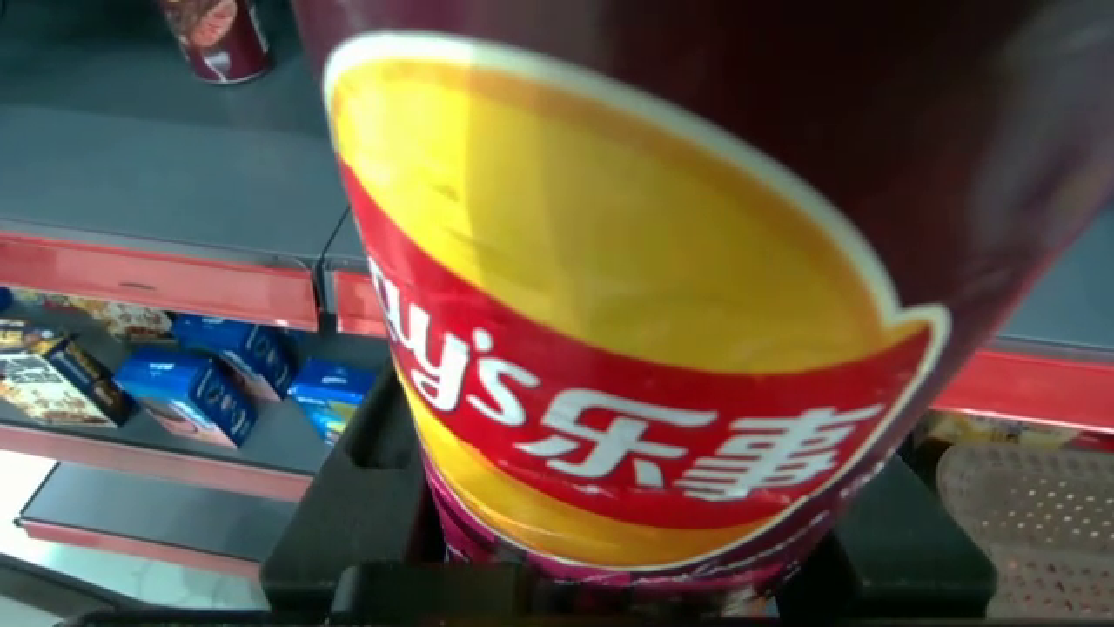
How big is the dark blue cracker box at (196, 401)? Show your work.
Actual size ≈ 15.6 cm
Endpoints: (140, 348), (240, 442)
Size in the image = √((240 - 140)² + (442 - 348)²) = 137 px
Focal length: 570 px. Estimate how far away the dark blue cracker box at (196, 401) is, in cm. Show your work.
Distance = focal length × actual size / size in the image = 570 × 15.6 / 137 = 64.9 cm
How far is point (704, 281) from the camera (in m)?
0.04
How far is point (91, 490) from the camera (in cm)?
108.5
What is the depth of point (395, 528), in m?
0.08
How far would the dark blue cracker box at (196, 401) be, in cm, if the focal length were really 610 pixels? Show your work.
Distance = focal length × actual size / size in the image = 610 × 15.6 / 137 = 69.5 cm
